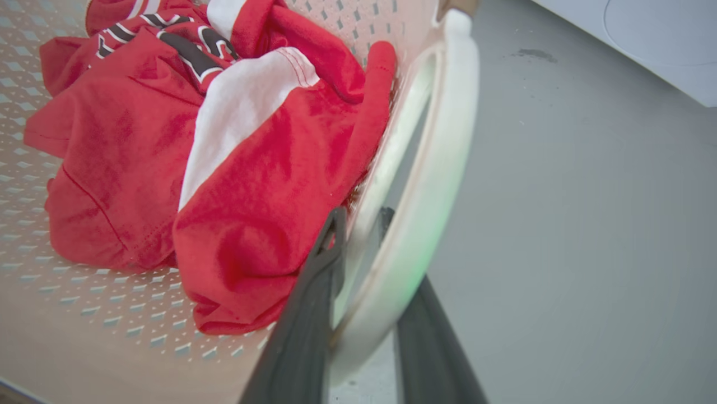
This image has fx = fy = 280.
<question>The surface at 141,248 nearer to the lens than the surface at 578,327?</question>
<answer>yes</answer>
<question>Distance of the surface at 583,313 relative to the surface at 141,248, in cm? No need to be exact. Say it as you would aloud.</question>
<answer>thirty-seven centimetres</answer>
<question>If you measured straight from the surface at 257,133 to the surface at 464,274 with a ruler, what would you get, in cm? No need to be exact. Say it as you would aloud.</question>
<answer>twenty-two centimetres</answer>
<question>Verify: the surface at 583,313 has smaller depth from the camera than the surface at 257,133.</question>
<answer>no</answer>
